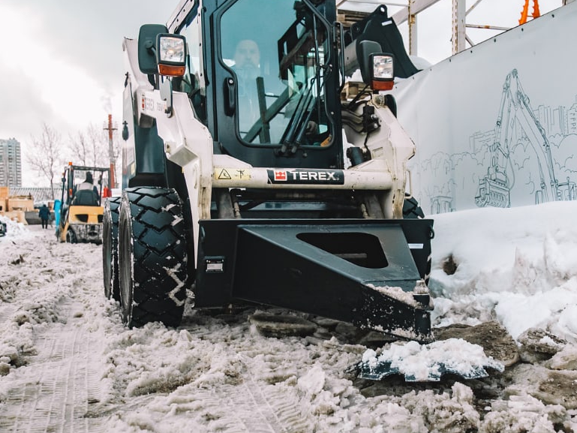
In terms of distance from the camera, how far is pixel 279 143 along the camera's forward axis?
4.85 meters

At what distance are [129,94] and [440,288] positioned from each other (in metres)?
4.03

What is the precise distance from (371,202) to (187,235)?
1466 mm

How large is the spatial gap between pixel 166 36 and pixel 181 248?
61.0 inches

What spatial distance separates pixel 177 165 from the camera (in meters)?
5.08

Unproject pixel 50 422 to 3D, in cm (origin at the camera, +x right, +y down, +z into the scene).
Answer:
(-111, 96, 283)

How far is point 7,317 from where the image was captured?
5.40m

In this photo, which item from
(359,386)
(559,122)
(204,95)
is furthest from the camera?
(559,122)

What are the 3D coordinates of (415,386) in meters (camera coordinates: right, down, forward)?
(0.67, 0.90, 3.07)

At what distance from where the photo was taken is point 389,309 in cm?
353

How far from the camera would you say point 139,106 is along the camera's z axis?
5.83 meters

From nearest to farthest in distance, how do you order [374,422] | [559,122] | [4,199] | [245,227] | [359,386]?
[374,422], [359,386], [245,227], [559,122], [4,199]

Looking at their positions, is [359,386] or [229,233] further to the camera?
[229,233]

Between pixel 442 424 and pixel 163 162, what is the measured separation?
4.12 m

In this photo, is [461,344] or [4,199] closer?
[461,344]

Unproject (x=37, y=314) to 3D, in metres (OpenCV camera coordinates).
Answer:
(-2.19, 0.87, 5.34)

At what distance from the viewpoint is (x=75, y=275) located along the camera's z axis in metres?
8.90

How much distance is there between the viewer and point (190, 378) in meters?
3.39

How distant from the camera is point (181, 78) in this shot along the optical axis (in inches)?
200

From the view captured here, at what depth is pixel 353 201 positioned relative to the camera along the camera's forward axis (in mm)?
4790

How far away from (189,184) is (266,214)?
24.3 inches

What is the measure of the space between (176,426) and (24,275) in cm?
661

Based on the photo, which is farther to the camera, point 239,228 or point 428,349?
point 239,228
